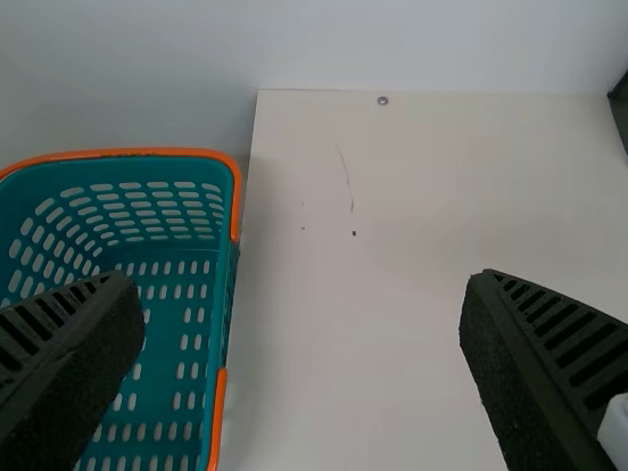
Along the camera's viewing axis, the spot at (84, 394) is three inches out.
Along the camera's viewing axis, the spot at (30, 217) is twenty inches out.
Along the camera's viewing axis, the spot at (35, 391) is three inches out.
